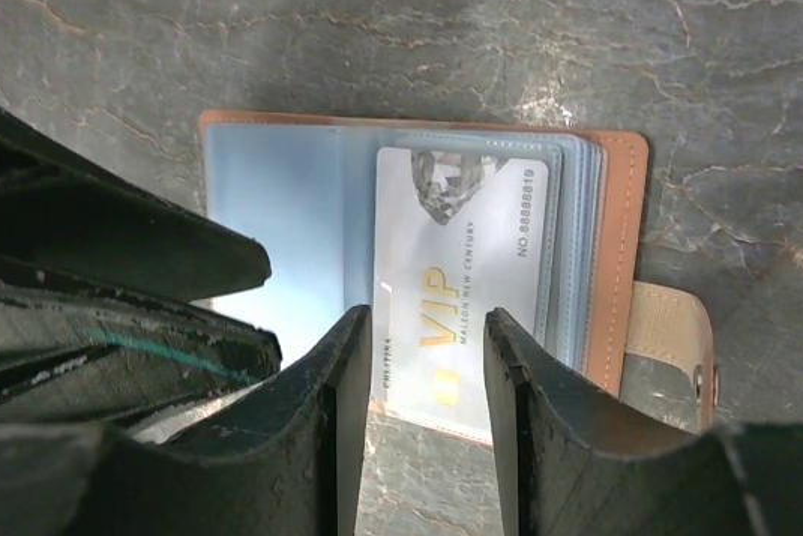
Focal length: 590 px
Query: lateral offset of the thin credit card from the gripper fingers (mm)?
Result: 10 millimetres to the right
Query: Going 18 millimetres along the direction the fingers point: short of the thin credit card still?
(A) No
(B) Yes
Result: B
